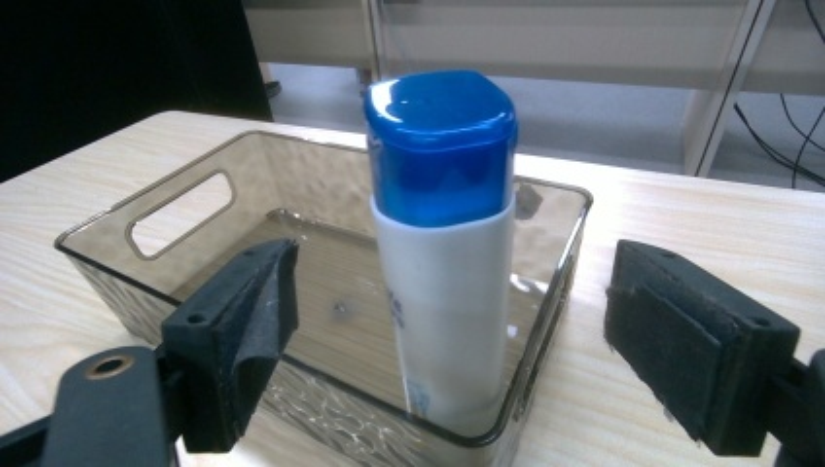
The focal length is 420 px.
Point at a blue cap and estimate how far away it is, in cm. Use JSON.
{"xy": [438, 113], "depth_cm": 8.7}
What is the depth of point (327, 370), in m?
0.244
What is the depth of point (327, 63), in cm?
176.4
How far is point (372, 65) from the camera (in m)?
1.689
